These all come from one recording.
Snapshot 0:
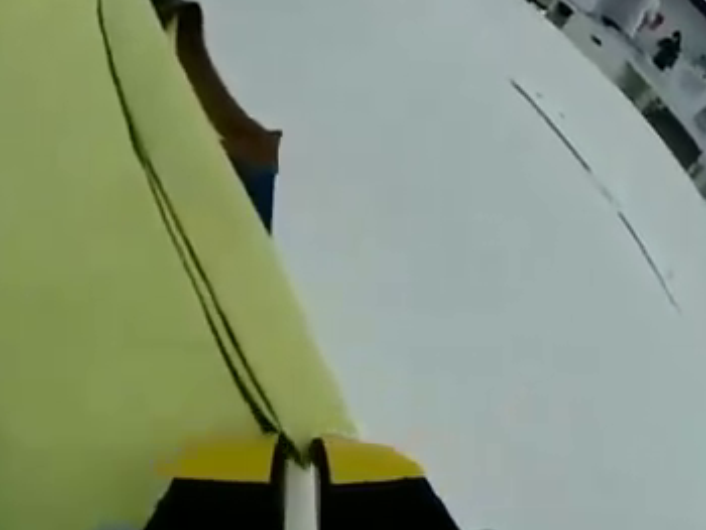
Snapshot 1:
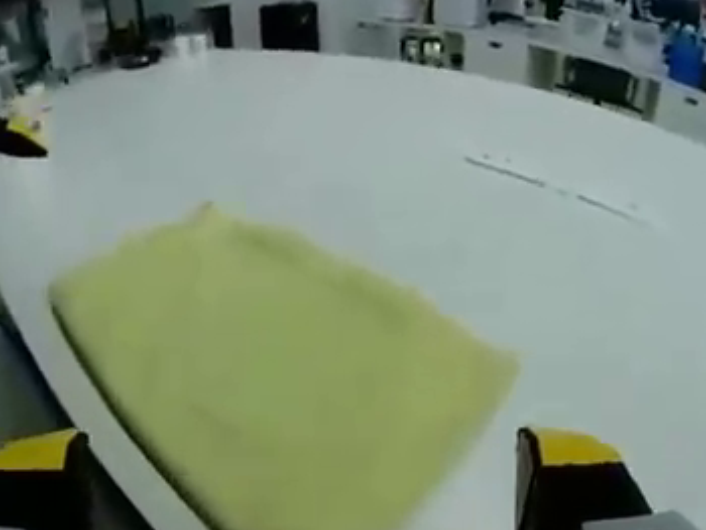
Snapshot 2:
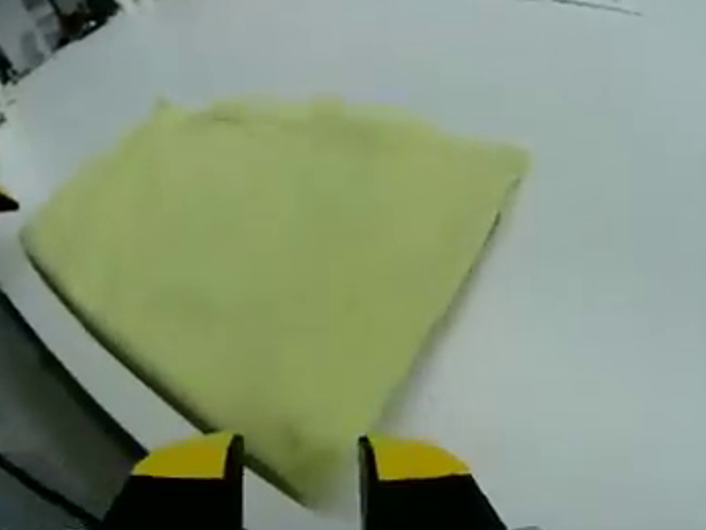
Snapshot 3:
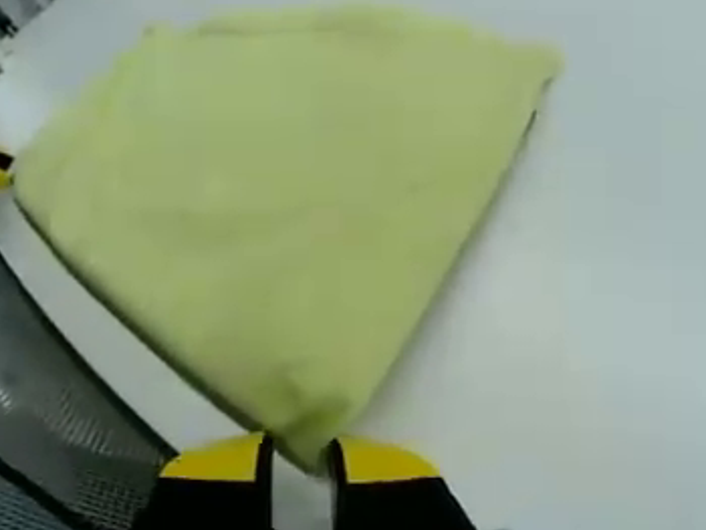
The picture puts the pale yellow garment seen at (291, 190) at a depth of 16.8 cm.
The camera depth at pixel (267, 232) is 16.0 cm.
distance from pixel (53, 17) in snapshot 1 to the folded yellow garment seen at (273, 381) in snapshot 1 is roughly 664.5 cm
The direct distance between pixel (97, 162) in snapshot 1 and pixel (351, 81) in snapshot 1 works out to 62.3 cm.
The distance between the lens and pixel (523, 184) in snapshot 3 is 15.0 cm.
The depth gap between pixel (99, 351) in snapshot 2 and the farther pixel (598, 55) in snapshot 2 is 7.9 cm.
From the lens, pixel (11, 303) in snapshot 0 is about 10.4 cm away.
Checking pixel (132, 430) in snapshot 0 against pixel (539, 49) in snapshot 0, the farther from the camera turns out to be pixel (539, 49) in snapshot 0.
